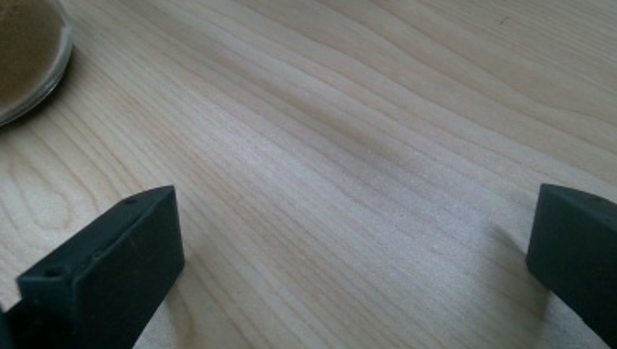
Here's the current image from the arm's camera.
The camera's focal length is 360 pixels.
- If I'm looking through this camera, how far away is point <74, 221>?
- 0.082 m
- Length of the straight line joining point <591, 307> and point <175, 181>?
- 0.085 m
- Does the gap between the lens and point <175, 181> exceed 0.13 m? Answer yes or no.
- No
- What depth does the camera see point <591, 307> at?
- 0.055 m
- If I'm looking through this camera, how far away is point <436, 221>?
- 0.081 m
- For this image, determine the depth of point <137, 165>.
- 0.089 m
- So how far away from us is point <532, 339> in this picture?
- 0.069 m
